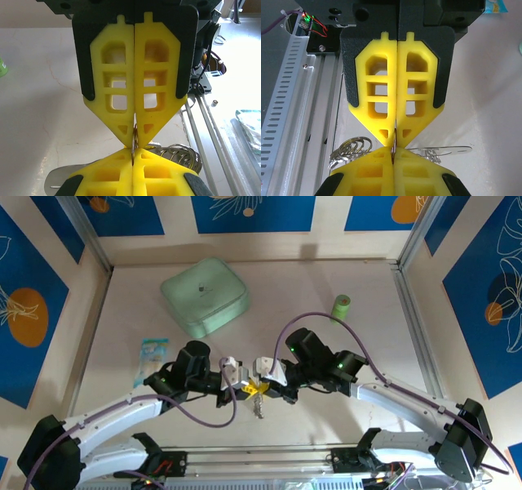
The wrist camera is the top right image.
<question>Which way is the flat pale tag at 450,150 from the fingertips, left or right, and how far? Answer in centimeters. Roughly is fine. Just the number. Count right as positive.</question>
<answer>9</answer>
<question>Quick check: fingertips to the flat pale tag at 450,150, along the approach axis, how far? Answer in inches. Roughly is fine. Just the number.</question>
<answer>5</answer>
